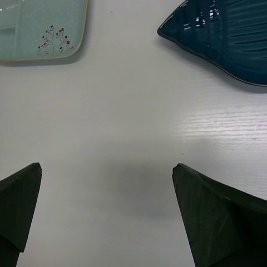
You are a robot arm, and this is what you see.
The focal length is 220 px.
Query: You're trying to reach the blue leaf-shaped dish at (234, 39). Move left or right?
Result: Right.
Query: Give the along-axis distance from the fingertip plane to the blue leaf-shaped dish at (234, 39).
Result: About 167 mm.
